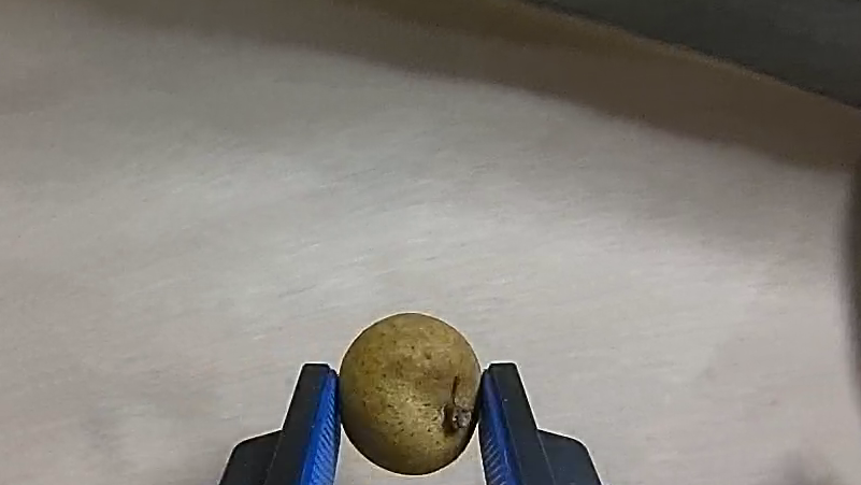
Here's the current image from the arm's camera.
Give the depth of the small yellow-green fruit @ (407, 374) relative to the camera. Give it in centimeters. Answer: roughly 11.1 cm
I'm curious how wide the small yellow-green fruit @ (407, 374) is. Give it in centimeters. Answer: roughly 2.4 cm
What is the depth value of the beige cloth? Give it in centimeters. Answer: roughly 15.9 cm
